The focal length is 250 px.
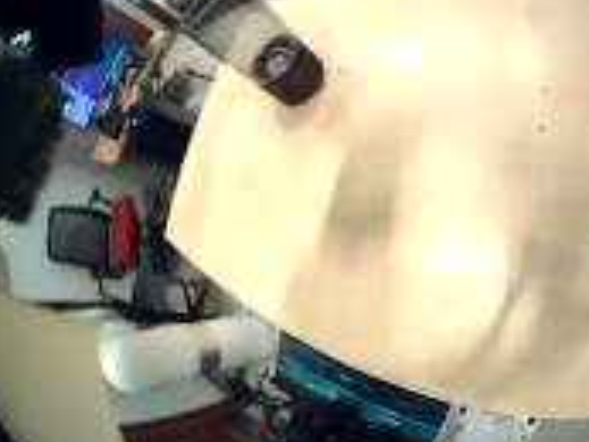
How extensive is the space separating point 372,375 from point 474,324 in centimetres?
16.5

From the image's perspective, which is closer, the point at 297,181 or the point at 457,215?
the point at 457,215

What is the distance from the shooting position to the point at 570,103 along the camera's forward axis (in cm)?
17.3

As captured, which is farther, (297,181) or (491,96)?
(297,181)

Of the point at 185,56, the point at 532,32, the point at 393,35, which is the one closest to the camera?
the point at 532,32

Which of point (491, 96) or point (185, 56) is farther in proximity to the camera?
point (185, 56)

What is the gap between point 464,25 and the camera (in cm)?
25.8

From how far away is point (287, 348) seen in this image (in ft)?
1.682

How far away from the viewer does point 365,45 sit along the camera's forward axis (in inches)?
14.82

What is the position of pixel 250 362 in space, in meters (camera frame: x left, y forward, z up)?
(0.097, 0.503, -0.279)

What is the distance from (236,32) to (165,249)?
90.38 inches

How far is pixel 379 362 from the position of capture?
343 mm

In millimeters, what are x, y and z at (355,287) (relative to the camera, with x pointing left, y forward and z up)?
(-84, 371, -98)

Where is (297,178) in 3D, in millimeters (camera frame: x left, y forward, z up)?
(-5, 451, 73)

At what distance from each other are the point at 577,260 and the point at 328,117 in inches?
16.87

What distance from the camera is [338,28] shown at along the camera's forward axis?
0.421 metres

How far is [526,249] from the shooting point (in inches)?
8.91

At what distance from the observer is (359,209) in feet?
1.221

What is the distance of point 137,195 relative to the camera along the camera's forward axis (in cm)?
240.3

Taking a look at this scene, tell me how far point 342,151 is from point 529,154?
0.910 feet

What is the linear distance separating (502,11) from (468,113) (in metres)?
0.201

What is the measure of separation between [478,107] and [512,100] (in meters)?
0.049

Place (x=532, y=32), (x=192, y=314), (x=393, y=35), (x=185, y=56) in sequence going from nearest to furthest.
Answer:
(x=532, y=32) → (x=393, y=35) → (x=192, y=314) → (x=185, y=56)
